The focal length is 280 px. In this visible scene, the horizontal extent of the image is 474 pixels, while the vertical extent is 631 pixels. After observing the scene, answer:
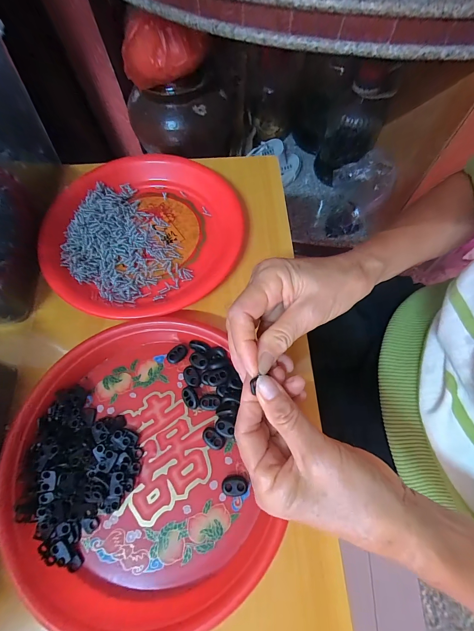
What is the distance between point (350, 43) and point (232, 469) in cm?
61.4

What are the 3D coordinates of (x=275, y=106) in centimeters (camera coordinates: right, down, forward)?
(12.9, -69.9, 93.7)

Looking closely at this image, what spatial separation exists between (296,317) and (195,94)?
79.9 centimetres

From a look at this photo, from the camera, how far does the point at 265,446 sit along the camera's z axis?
191 millimetres

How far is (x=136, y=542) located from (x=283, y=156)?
1.010 meters

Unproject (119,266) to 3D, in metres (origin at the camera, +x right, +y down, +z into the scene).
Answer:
(-0.138, -0.057, 0.330)

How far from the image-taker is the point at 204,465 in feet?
0.831

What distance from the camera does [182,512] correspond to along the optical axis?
0.240m

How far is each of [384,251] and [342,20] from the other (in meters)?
0.423

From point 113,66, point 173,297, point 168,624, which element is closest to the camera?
point 168,624

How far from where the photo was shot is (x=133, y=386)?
10.99 inches

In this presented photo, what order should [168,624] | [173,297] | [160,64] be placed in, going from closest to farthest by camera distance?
1. [168,624]
2. [173,297]
3. [160,64]

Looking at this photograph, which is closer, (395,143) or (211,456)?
(211,456)

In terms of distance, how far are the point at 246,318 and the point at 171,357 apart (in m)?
0.123

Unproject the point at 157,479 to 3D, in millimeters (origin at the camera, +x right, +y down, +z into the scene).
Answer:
(-71, 146, 250)

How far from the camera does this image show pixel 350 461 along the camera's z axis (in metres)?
0.168

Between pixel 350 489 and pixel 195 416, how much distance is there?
0.151 m

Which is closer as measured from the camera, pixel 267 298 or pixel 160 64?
pixel 267 298

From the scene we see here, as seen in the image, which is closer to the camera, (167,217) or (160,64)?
(167,217)

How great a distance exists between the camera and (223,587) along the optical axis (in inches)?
8.24

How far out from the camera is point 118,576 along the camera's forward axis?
0.223 meters

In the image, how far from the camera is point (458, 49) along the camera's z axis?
424 millimetres

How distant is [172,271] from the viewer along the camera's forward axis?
0.328 m
